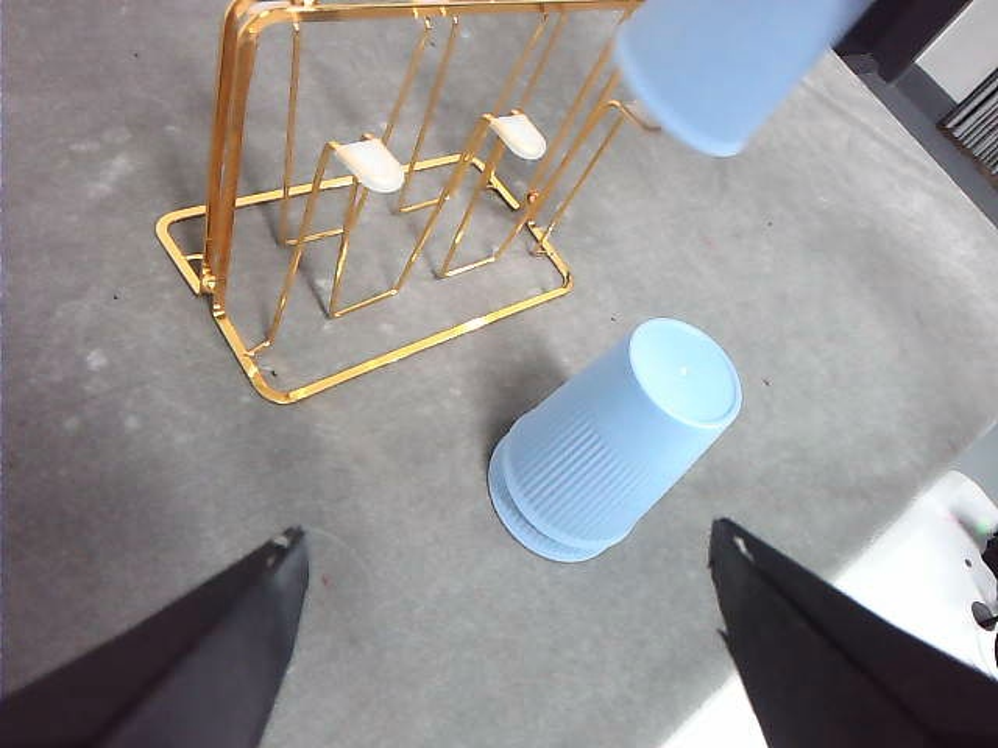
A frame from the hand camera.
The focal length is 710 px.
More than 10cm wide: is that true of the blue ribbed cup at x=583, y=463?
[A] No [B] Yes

A

